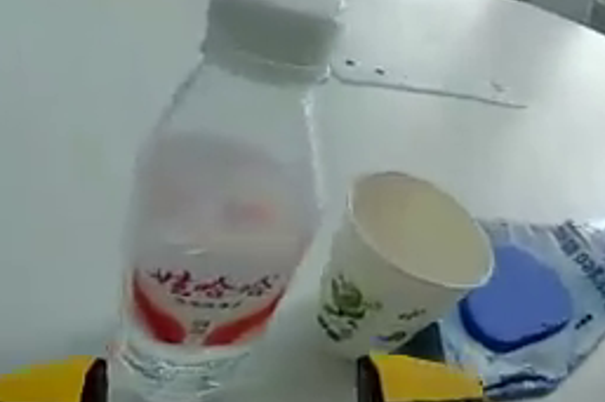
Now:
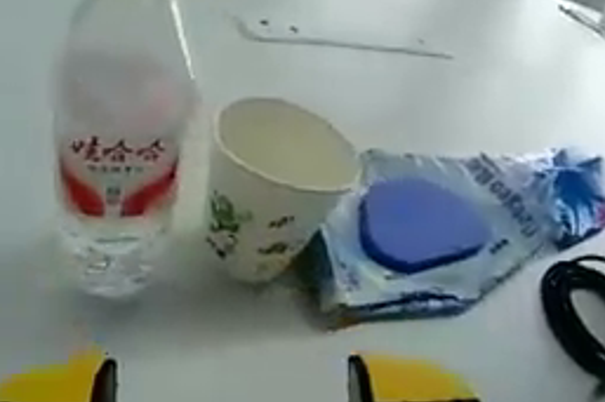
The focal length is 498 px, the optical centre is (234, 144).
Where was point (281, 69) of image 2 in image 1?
[371, 117]
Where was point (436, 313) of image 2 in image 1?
[529, 394]
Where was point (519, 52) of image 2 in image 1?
[587, 103]
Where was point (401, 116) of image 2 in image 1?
[488, 174]
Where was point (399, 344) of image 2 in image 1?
out of view
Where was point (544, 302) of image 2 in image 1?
out of view
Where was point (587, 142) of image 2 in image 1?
out of view
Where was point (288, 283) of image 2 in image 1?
hidden
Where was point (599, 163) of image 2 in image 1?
out of view
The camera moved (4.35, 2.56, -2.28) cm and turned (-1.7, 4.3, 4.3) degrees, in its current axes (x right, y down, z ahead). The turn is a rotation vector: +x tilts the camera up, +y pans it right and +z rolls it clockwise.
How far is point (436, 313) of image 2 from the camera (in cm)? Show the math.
In image 1: (529, 394)
Lens distortion: too large to triangulate
Depth ≈ 26.6 cm
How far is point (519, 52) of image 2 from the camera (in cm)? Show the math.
In image 1: (587, 103)
Lens distortion: too large to triangulate
Depth ≈ 72.3 cm
